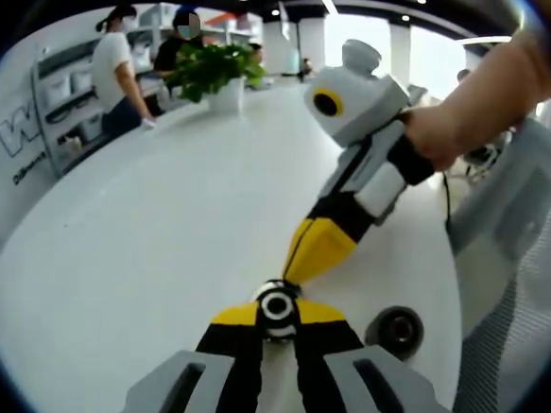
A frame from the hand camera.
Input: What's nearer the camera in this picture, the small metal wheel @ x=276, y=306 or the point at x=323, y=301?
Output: the small metal wheel @ x=276, y=306
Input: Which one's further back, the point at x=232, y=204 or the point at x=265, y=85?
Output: the point at x=265, y=85
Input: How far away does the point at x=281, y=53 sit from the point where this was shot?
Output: 3.646 m
